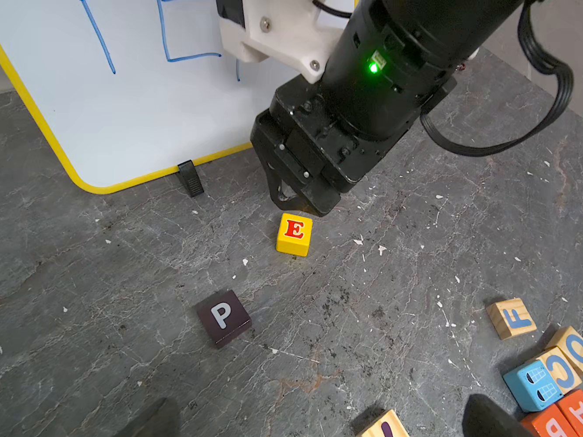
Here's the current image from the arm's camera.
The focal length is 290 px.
From the camera's spot, on which side of the plain wooden block at pixel (510, 318) should I tell someone to look for the yellow block at pixel (294, 231), left or right? Left.
Which way should the gripper drift, right or left, to bump into the plain wooden block at pixel (510, 318)? Right.
